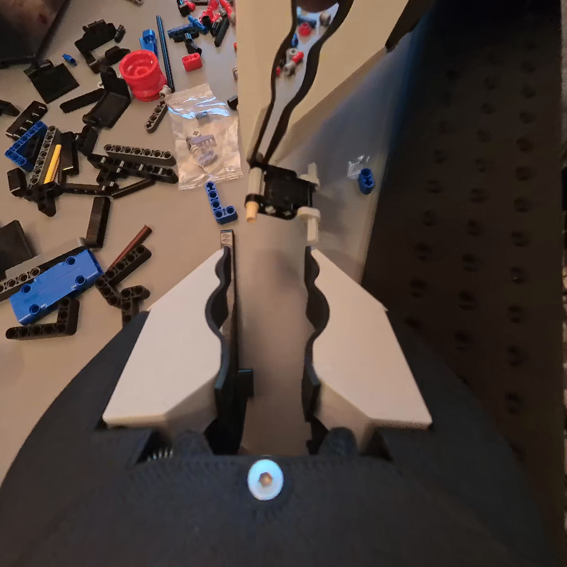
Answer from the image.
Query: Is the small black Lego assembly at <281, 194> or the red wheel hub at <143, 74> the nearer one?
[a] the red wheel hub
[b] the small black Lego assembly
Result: [b] the small black Lego assembly
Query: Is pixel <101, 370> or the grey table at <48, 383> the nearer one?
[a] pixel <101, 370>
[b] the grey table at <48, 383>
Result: [a] pixel <101, 370>
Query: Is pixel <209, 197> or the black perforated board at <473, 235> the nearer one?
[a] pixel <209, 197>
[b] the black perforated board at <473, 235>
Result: [b] the black perforated board at <473, 235>
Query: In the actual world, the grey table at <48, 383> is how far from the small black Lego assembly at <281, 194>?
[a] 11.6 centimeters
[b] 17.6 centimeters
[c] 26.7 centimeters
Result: [b] 17.6 centimeters
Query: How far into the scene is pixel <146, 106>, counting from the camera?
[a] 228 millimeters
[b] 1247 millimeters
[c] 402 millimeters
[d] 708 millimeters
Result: [a] 228 millimeters
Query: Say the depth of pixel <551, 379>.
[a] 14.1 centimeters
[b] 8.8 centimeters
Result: [a] 14.1 centimeters
